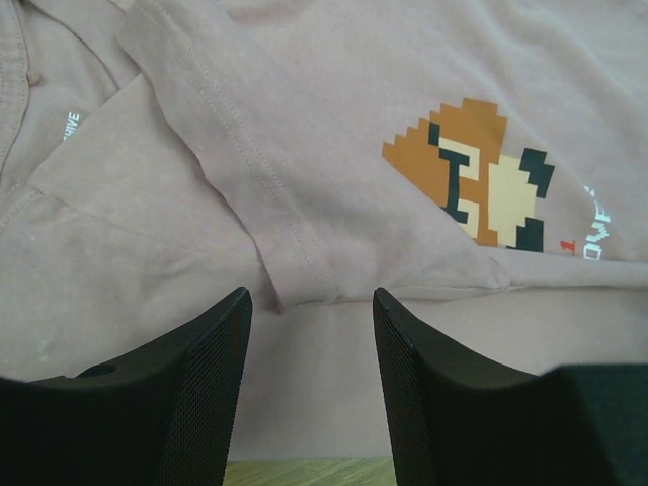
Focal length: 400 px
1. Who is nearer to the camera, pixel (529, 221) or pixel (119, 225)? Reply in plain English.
Pixel (119, 225) is closer.
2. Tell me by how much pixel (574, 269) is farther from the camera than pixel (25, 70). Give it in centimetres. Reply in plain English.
Looks like 7.4 centimeters.
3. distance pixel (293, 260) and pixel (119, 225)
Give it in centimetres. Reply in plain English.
The distance is about 7.6 centimeters.
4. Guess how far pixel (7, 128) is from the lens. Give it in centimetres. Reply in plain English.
Looks like 15.8 centimeters.
